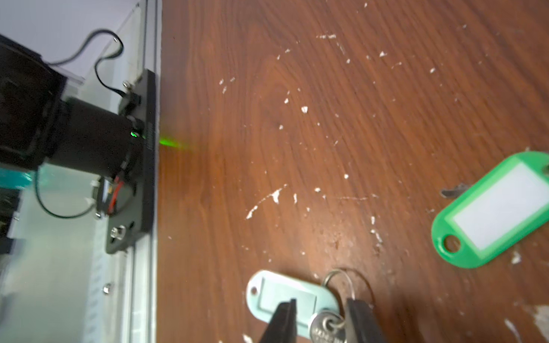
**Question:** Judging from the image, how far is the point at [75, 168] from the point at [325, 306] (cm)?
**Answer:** 27.6

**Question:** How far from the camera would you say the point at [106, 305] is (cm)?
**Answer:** 26.2

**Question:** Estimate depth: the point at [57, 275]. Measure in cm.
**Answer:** 36.8

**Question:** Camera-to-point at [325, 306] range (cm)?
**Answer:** 11.3

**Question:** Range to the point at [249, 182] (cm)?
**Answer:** 17.4

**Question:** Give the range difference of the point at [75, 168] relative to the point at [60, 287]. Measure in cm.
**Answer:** -7.7

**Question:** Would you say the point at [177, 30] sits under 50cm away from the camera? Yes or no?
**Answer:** yes

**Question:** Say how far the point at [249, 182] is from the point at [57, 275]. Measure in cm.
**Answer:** 34.7

